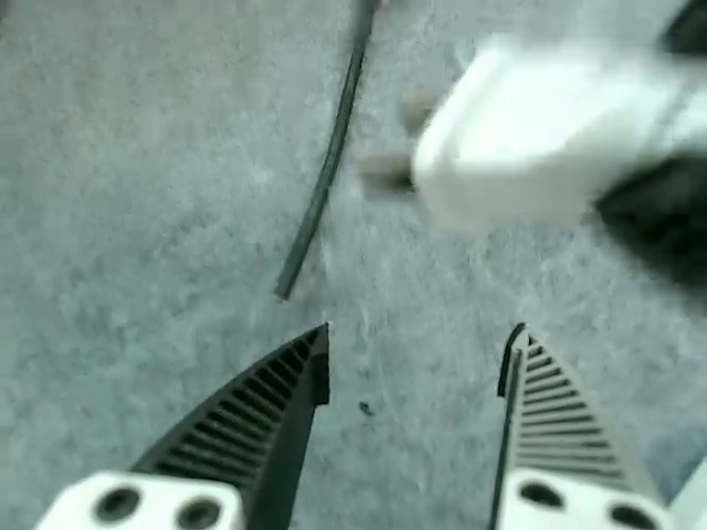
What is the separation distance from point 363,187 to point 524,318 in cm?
6.9

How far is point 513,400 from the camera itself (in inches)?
3.88

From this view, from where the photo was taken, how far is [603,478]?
3.10 inches

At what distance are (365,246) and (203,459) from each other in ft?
0.328

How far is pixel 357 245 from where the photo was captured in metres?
0.173

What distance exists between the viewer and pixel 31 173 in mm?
207

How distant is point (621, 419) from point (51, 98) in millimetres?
245

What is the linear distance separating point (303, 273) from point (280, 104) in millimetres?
67

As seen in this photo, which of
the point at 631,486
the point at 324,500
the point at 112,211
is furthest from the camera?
the point at 112,211

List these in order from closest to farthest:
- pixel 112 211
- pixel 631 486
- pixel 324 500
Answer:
pixel 631 486 < pixel 324 500 < pixel 112 211

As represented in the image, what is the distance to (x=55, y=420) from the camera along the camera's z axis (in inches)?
6.99

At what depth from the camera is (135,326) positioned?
181mm

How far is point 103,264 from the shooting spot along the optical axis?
0.622 feet

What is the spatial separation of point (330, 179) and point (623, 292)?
102mm

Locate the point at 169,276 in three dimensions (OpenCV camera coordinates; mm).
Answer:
(-64, 6, 184)

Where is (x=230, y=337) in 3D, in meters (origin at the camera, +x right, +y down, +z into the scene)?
(-0.040, 0.027, 0.174)

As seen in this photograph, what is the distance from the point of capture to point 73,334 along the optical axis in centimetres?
18.5

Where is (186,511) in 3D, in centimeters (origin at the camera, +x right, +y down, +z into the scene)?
(-2.3, 3.7, 7.4)

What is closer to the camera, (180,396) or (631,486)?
(631,486)

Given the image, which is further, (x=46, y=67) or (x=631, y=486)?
(x=46, y=67)

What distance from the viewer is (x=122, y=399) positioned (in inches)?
6.90

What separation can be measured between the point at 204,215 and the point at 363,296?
0.068 meters

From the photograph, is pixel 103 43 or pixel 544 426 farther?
pixel 103 43
